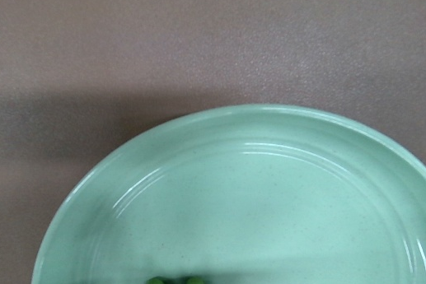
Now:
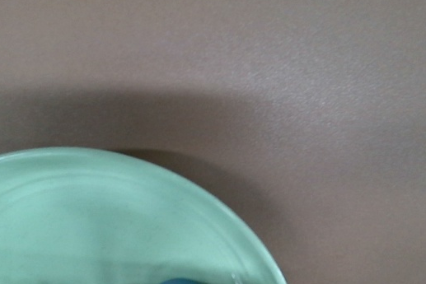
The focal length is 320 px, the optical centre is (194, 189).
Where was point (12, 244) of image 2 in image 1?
[154, 222]
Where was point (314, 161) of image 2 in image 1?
out of view
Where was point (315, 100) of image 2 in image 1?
out of view
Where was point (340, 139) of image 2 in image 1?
out of view
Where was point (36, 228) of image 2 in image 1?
[179, 202]
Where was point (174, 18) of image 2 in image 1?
out of view
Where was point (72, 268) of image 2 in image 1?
[218, 240]
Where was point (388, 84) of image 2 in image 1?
out of view
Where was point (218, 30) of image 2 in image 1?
out of view
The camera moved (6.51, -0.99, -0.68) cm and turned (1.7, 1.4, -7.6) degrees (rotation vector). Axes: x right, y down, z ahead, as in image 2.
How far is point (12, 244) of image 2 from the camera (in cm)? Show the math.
Match in image 1: (154, 222)
Lens distortion: small
With the camera's turn undone = (154, 222) rotated by (-1.7, -1.4, 7.6) degrees = (141, 226)
Disparity in x = 141 - 12 = 129 px
Pixels from centre = 141 - 194 = -53 px
Depth = (focal length × move right - pixels from centre × move ahead) / disparity = (320 × 6.51 - (-53) × (-0.68)) / 129 = (2083.2 - 36.04) / 129 = 2047.16 / 129 = 15.9 cm
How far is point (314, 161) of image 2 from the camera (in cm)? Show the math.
Match in image 1: out of view, so can't triangulate
Depth ≈ 14.7 cm
